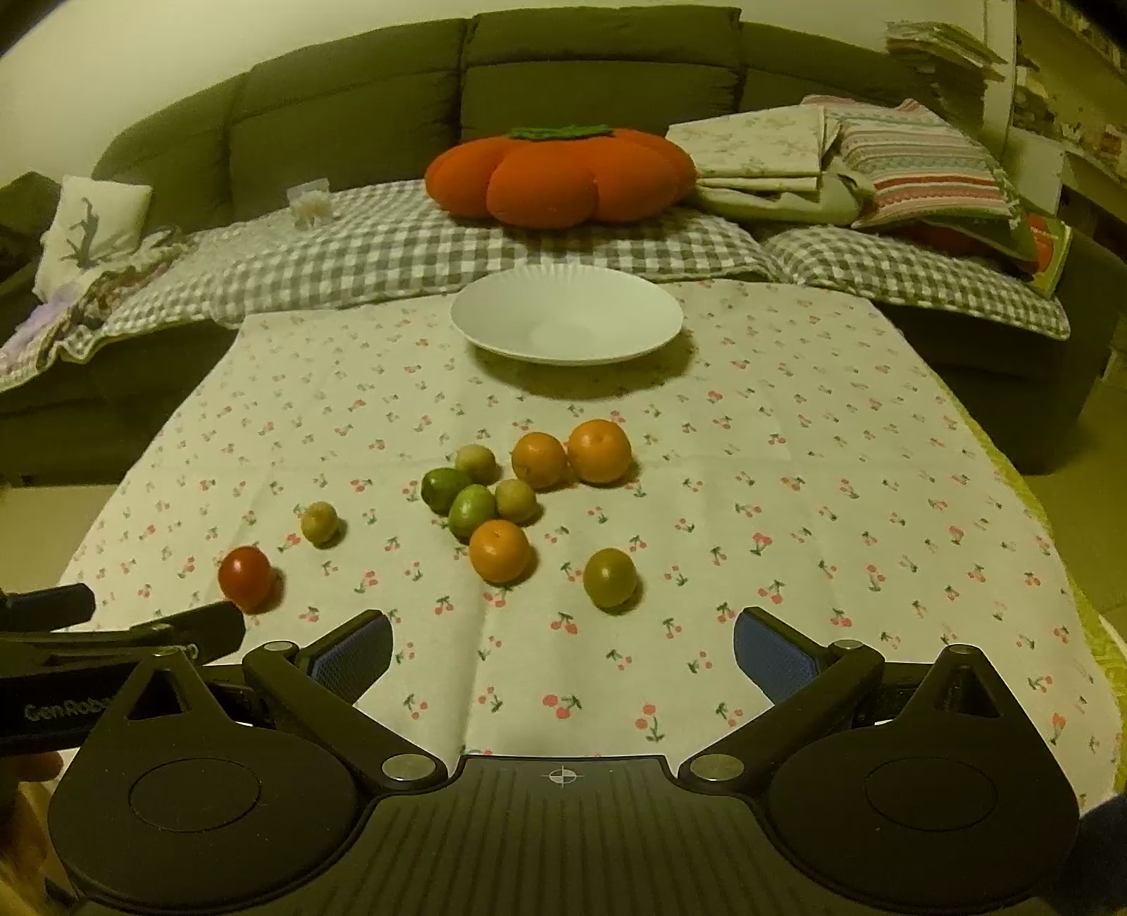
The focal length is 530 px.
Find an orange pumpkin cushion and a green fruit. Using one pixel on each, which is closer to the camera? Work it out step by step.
Orange pumpkin cushion: at (569, 176), depth: about 52.4 cm
Green fruit: at (444, 485), depth: about 31.5 cm
Comparison: 31.5 < 52.4
Closer to the camera: green fruit
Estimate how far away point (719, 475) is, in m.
0.344
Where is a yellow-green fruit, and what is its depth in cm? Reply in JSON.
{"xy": [318, 520], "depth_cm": 30.6}
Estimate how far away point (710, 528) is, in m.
0.310
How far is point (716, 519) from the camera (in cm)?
31.5
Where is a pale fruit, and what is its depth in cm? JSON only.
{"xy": [518, 506], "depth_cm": 31.1}
